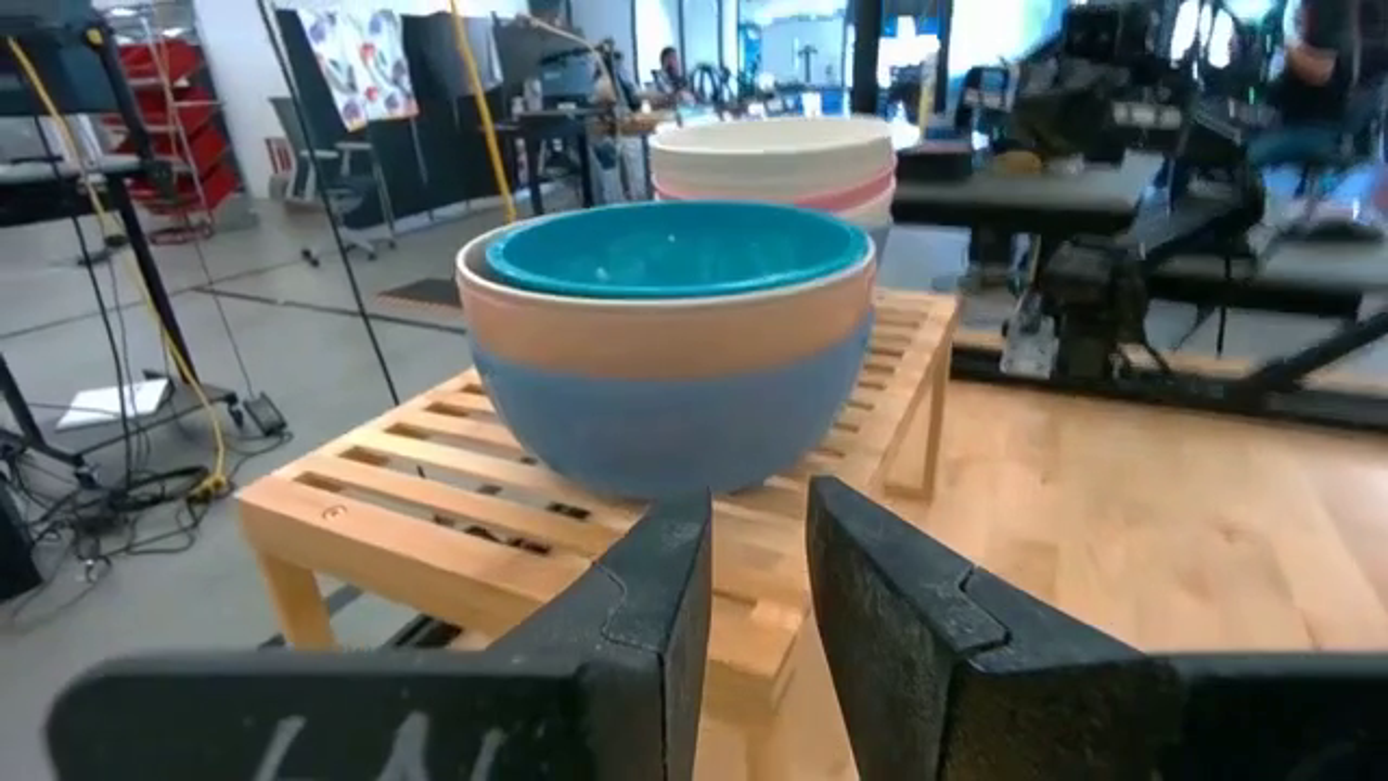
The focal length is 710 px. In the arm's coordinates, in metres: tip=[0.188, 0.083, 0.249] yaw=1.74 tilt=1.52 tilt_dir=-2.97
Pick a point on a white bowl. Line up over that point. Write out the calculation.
White bowl: at (760, 159)
Going straight down, the gripper lands: below the image
Gap right in the image ≈ 0.022 m
Gap up in the image ≈ 0.291 m
Image right, in the arm's axes = (cos(yaw), sin(yaw)) = (cos(1.74), sin(1.74)) = (-0.168, 0.986)
Image up, in the arm's axes = (-sin(yaw), cos(yaw)) = (-0.986, -0.168)
Move = gap right × image right + gap up × image up = 0.022 × (-0.168, 0.986) + 0.291 × (-0.986, -0.168) = (-0.291, -0.027) m
Goal = tip + move = (0.188, 0.083) + (-0.291, -0.027) = (-0.103, 0.056) m
Distance to move = √((-0.291)² + (-0.027)²) = 0.292 m
Lined up already (within 0.02 m)? 0.292 ≥ 0.02, so no
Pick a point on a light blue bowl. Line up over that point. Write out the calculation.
Light blue bowl: at (673, 248)
Going straight down, the gripper lands: below the image
Gap right in the image ≈ -0.024 m
Gap up in the image ≈ 0.258 m
Image right, in the arm's axes = (cos(yaw), sin(yaw)) = (cos(1.74), sin(1.74)) = (-0.168, 0.986)
Image up, in the arm's axes = (-sin(yaw), cos(yaw)) = (-0.986, -0.168)
Move = gap right × image right + gap up × image up = -0.024 × (-0.168, 0.986) + 0.258 × (-0.986, -0.168) = (-0.250, -0.067) m
Goal = tip + move = (0.188, 0.083) + (-0.250, -0.067) = (-0.062, 0.016) m
Distance to move = √((-0.250)² + (-0.067)²) = 0.259 m
Lined up already (within 0.02 m)? 0.259 ≥ 0.02, so no
